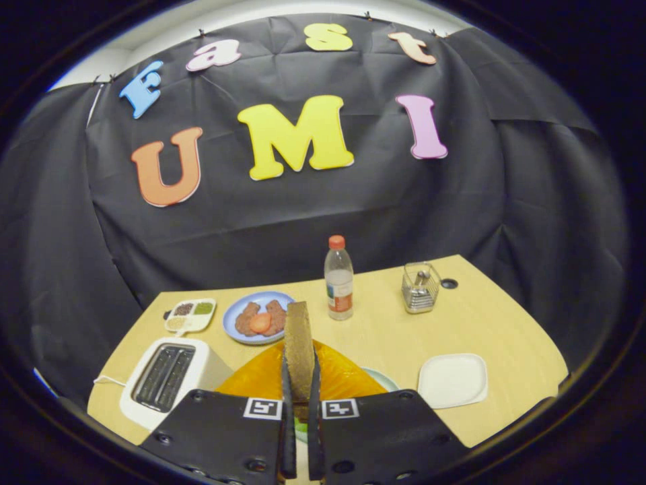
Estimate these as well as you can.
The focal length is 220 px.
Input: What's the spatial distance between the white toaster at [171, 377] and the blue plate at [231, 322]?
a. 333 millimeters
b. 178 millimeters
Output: a.
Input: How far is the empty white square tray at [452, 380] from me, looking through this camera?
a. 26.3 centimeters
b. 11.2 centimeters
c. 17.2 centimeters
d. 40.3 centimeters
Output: a.
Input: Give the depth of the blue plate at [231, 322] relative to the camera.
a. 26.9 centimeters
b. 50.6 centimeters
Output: b.
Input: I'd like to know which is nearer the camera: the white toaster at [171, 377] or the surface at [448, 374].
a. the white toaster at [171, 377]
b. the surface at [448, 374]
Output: a.
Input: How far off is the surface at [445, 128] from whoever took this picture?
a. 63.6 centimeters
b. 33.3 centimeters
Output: a.
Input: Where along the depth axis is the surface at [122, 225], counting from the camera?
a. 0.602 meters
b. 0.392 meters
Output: a.
